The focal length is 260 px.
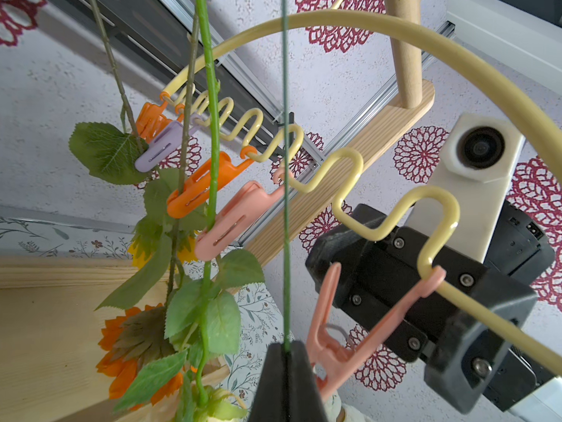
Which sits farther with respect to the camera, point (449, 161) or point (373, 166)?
point (373, 166)

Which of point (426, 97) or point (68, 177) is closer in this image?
point (426, 97)

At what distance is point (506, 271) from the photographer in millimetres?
184

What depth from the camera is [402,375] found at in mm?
672

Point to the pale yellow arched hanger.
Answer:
(501,100)

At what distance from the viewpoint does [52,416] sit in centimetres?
31.1

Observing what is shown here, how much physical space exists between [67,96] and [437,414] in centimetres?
97.6

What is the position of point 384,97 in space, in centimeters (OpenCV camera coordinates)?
(32.8, -33.9, 80.3)

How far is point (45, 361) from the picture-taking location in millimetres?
338

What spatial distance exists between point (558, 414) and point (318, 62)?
628 mm

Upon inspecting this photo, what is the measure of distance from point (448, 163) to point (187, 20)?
405 mm

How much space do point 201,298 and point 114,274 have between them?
0.33 m

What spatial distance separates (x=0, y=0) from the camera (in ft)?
0.99

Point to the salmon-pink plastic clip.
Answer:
[337,359]

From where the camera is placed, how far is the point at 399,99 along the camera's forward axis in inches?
14.20

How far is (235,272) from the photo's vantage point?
8.76 inches

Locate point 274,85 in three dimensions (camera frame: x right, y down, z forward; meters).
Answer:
(-0.015, -0.261, 0.572)

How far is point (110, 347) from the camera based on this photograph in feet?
0.74

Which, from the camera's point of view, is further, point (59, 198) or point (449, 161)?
point (59, 198)

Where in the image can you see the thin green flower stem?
[286, 182]
